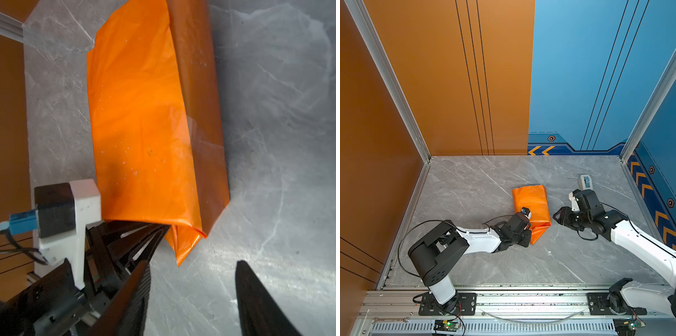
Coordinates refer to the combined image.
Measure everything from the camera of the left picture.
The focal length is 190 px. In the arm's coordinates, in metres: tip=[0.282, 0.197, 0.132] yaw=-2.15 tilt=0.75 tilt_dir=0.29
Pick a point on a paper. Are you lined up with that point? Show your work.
Paper: pixel (143, 122)
Going straight down, the gripper lands at: (257, 213)
Error right in the image ≈ -0.078 m
Error up in the image ≈ 0.083 m
Image right, in the arm's axes = (cos(yaw), sin(yaw)) = (cos(-2.15), sin(-2.15)) = (-0.547, -0.837)
Image up, in the arm's axes = (-sin(yaw), cos(yaw)) = (0.837, -0.547)
Move = error right * image right + error up * image up = -0.078 * (-0.547, -0.837) + 0.083 * (0.837, -0.547) = (0.112, 0.020) m
Goal = tip + move = (0.282, 0.197) + (0.112, 0.020) = (0.394, 0.217) m
Distance to move = sqrt(0.112^2 + 0.020^2) = 0.114 m
Lined up (within 0.02 m)? 0.114 >= 0.02, so no
